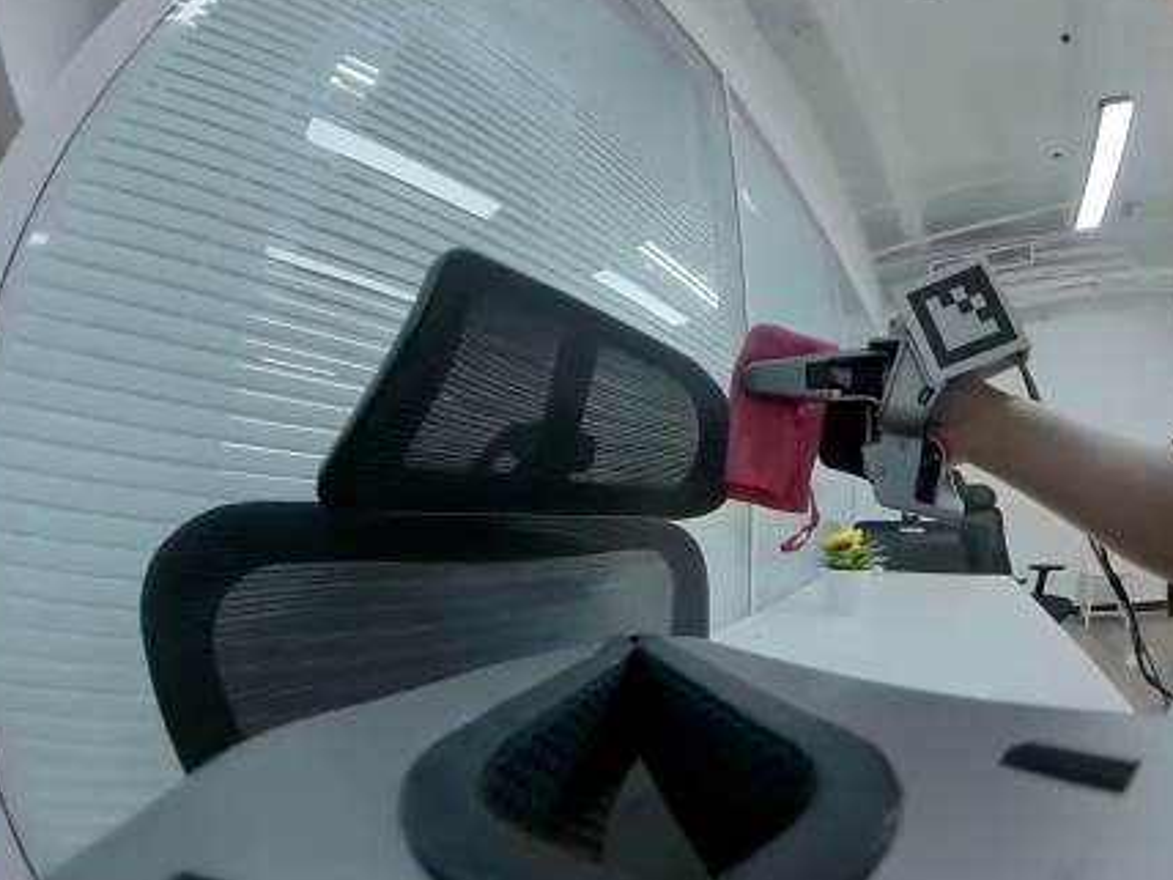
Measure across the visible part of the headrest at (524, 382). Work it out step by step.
Actual size: about 16.9 cm
Opposite edges: (521, 512), (528, 279)
Apparent size = sqrt((528 - 521)^2 + (512 - 279)^2) = 233 px
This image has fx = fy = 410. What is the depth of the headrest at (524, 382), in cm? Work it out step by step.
Distance from the camera = focal length * actual size / apparent size = 410 * 16.9 / 233 = 29.7 cm
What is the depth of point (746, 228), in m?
1.044
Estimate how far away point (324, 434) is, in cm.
31.5
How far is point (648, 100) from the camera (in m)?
0.790
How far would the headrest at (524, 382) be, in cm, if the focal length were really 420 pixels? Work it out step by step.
Distance from the camera = focal length * actual size / apparent size = 420 * 16.9 / 233 = 30.5 cm
